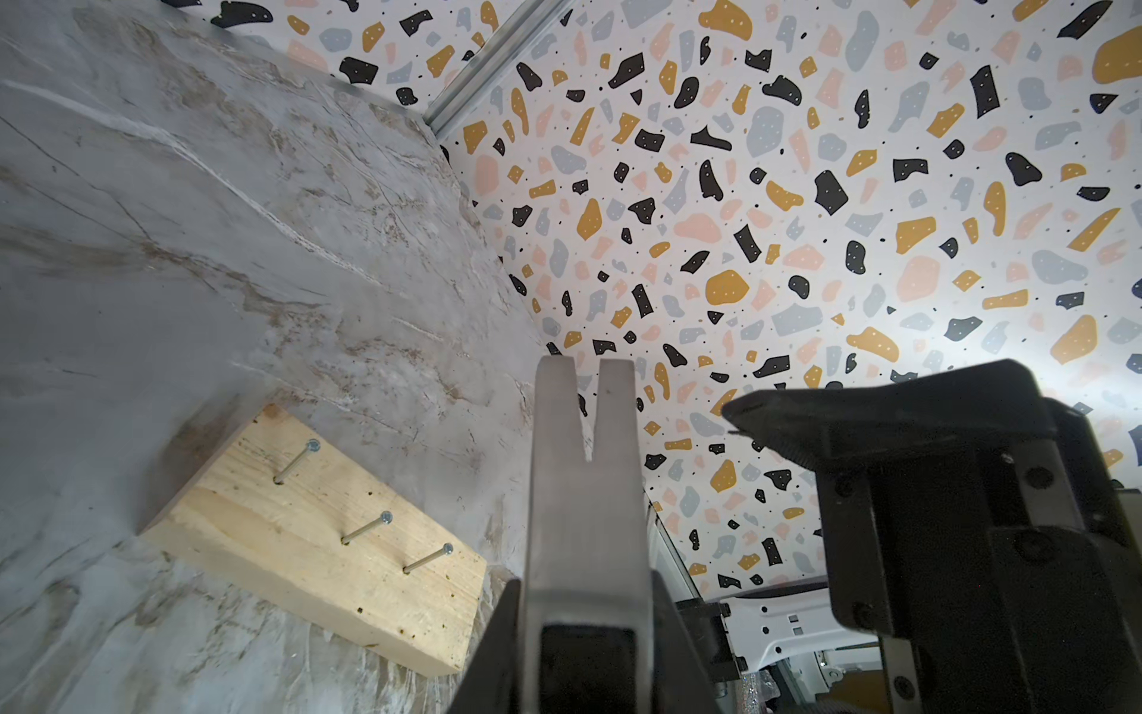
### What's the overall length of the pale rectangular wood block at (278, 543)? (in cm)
20.2 centimetres

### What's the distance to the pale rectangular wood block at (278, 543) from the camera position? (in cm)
21.9 centimetres

